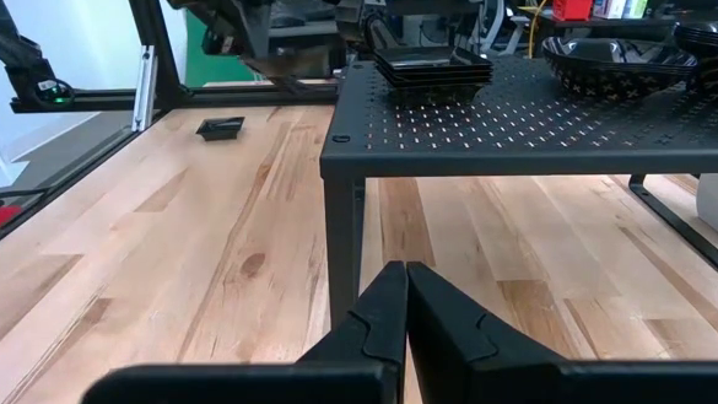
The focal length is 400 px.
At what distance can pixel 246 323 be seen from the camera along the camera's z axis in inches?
10.90

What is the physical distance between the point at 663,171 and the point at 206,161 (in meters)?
0.47

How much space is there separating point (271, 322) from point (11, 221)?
0.31 meters

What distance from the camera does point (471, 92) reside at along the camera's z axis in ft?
0.82

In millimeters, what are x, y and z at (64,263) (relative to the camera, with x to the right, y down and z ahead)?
(-250, 52, 341)

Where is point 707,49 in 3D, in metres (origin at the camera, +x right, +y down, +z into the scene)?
(0.211, -0.092, 0.235)

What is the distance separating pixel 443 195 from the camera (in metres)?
0.42

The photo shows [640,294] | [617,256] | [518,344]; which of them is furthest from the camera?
[617,256]

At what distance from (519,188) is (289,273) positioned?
0.27 metres

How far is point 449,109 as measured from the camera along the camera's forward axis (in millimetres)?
233

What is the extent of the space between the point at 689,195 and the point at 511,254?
0.24 m

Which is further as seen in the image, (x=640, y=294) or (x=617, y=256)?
(x=617, y=256)

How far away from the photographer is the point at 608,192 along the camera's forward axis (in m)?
0.42

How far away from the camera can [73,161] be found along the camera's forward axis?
0.51 meters

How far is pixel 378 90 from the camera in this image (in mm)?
272

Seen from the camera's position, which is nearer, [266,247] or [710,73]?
[710,73]

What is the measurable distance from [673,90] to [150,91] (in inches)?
26.30

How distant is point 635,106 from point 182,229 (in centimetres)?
37.5

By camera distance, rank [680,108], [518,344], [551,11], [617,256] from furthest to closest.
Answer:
[551,11] → [617,256] → [680,108] → [518,344]

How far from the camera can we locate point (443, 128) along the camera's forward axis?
0.21m

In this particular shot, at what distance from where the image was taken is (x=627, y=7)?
7.818 ft

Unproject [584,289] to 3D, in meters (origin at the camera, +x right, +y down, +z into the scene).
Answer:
(0.172, 0.066, 0.296)

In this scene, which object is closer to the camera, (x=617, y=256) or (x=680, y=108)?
(x=680, y=108)
